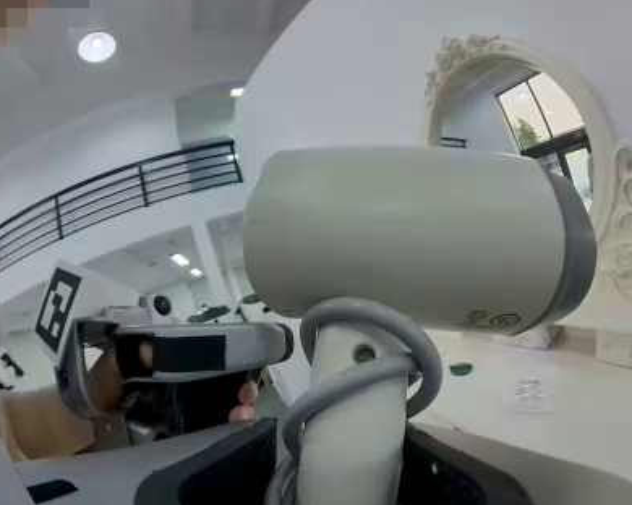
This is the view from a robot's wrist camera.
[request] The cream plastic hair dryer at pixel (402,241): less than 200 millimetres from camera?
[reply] yes
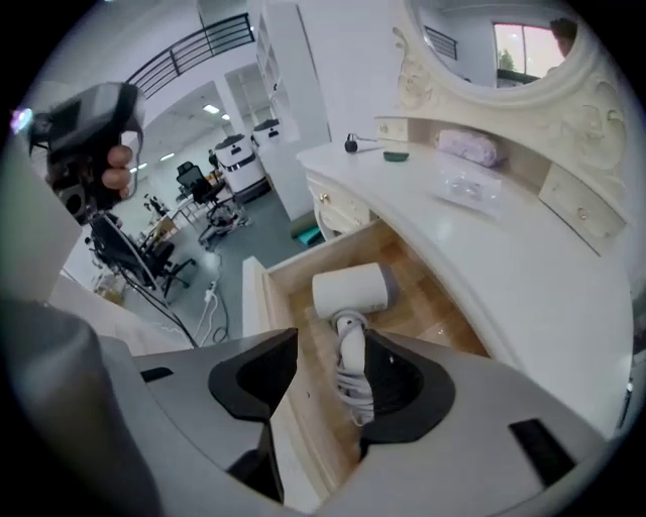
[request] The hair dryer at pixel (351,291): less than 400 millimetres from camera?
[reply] yes
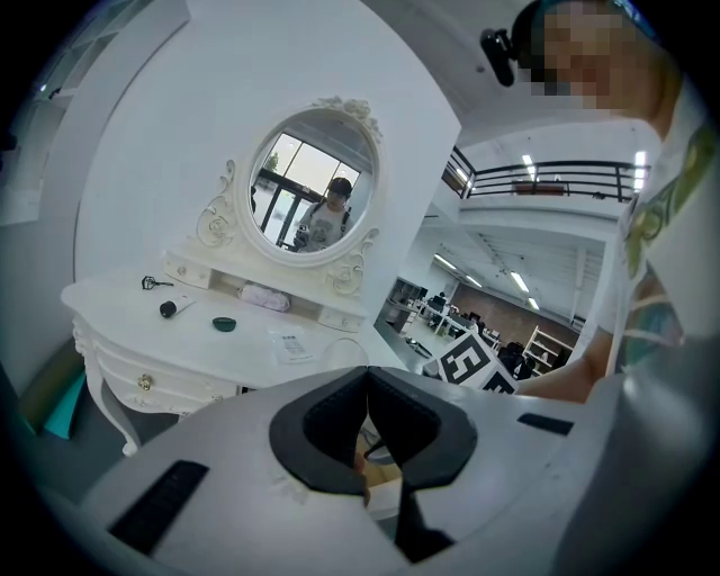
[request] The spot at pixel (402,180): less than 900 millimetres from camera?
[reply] yes
